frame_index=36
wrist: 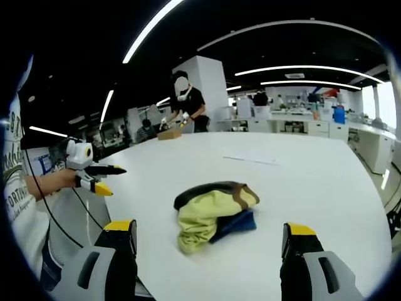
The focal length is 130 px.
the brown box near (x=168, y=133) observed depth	1.54 m
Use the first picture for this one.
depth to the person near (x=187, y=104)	1.63 m
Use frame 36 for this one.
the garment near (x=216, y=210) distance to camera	0.24 m
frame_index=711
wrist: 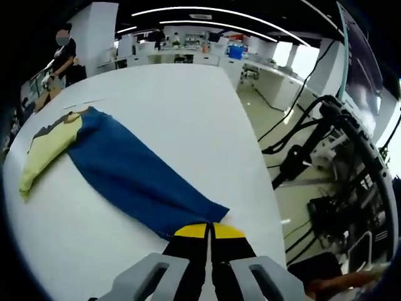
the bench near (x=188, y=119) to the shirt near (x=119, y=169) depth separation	0.11 m
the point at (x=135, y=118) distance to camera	0.25 m
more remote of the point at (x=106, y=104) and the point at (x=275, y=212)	the point at (x=106, y=104)
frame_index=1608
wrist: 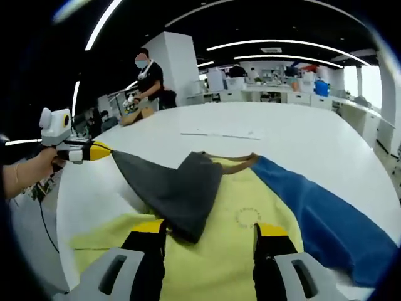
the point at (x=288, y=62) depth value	3.66 m
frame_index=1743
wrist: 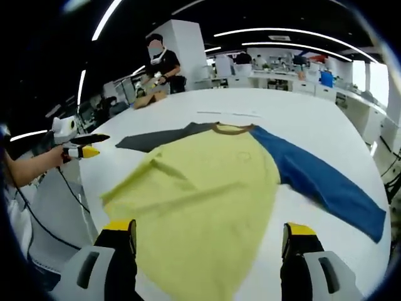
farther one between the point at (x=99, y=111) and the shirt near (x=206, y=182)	the point at (x=99, y=111)
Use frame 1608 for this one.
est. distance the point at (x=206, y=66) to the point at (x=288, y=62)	3.57 m
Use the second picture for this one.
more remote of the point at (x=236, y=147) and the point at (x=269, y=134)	the point at (x=269, y=134)
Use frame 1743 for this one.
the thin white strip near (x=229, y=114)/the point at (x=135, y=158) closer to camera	the point at (x=135, y=158)
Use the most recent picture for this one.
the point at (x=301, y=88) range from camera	1.47 m
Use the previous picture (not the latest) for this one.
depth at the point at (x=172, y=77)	2.35 m
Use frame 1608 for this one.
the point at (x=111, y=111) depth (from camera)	4.07 m
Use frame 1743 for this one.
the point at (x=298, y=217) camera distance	0.15 m
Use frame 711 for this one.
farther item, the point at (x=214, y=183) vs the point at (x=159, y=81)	the point at (x=159, y=81)
